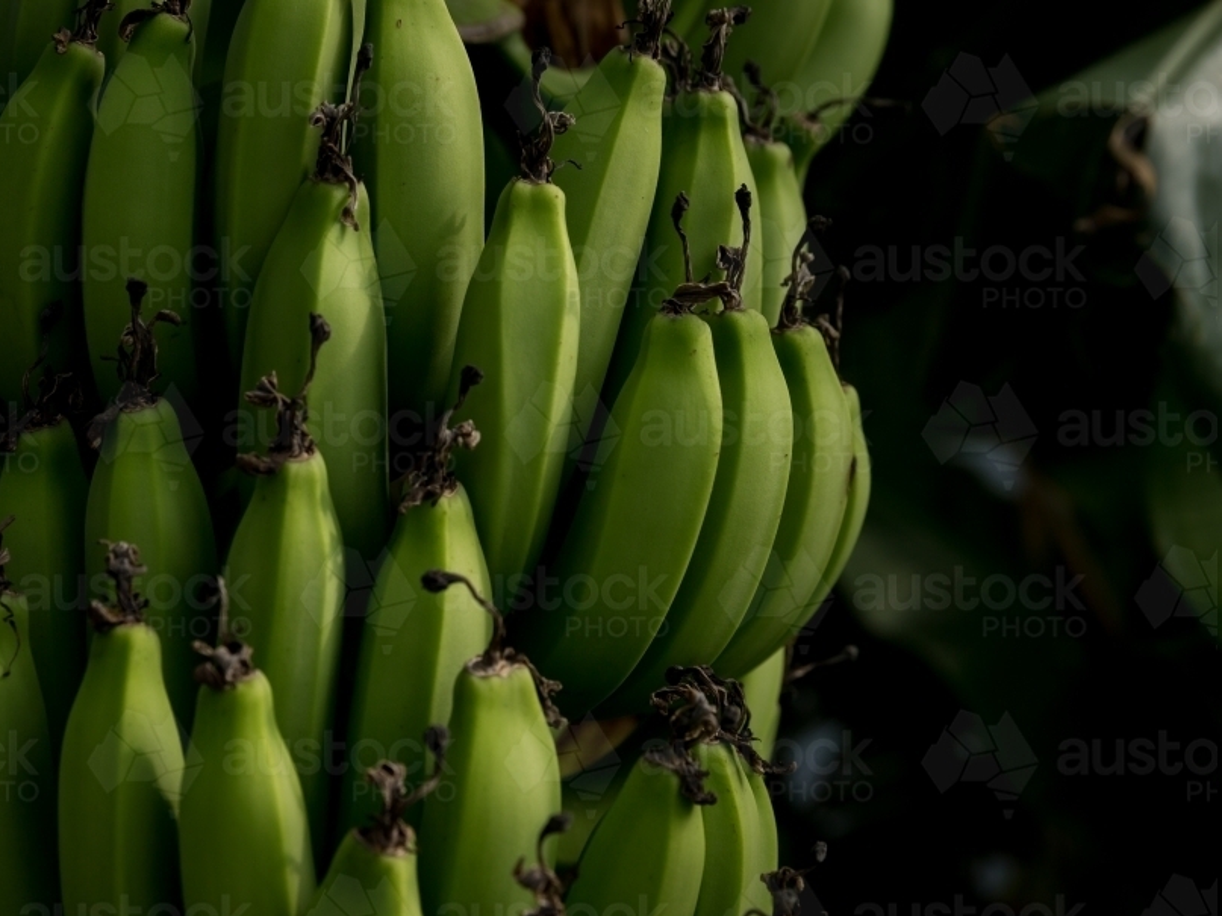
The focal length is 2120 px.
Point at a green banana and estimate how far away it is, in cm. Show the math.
Location: (523, 358)
Edges: (505, 603), (545, 49)
Span in the image = sqrt((545 - 505)**2 + (603 - 49)**2) = 555 px
Real span ~ 17.0 cm
Depth = focal length * real span / span in the image = 2120 * 17.0 / 555 = 64.9 cm
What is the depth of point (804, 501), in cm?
70.1
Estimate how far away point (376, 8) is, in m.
0.660
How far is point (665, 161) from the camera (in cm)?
69.8
